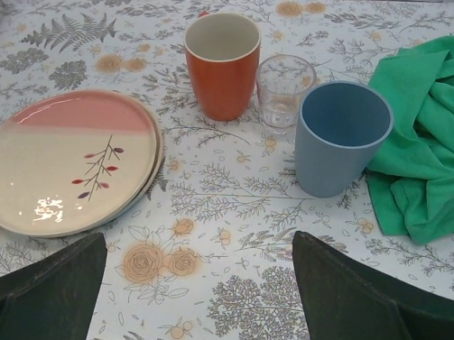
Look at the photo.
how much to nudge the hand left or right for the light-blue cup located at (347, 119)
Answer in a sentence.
The off-center distance of the light-blue cup located at (347, 119) from the gripper centerline is 14.2cm right.
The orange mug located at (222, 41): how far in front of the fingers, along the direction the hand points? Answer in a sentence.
Measured along the approach axis, the fingertips are short of the orange mug located at (222, 41) by 31.5cm.
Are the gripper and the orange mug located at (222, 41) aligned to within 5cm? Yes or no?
no
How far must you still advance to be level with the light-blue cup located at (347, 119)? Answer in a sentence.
Measured along the approach axis, the fingertips are short of the light-blue cup located at (347, 119) by 19.6cm.
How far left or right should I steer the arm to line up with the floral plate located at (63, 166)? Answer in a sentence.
Centering the tool tip on the floral plate located at (63, 166) calls for a sideways translation of 15.5cm left.
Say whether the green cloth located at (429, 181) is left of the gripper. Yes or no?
no
